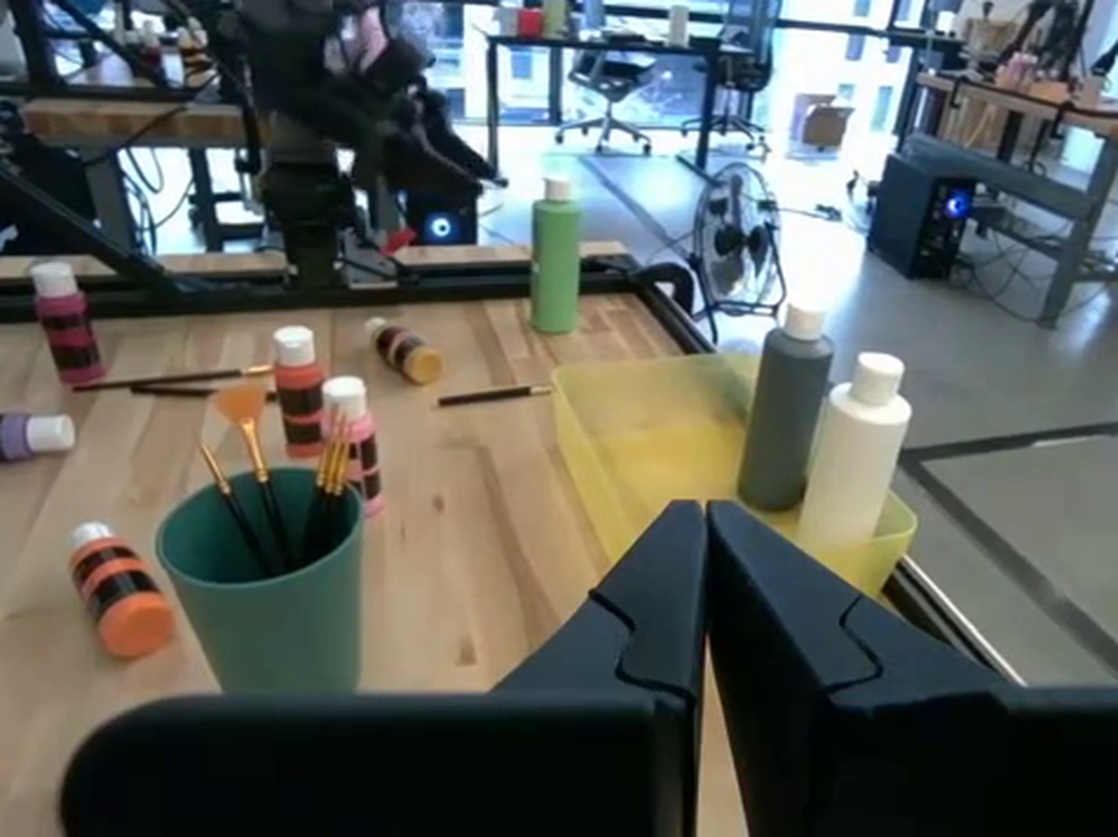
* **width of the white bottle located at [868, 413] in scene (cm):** 4.9
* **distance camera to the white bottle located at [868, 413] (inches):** 17.8
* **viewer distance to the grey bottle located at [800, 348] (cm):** 51.8
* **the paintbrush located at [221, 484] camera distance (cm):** 36.3
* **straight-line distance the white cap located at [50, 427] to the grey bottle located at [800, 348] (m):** 0.542
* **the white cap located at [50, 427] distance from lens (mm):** 550
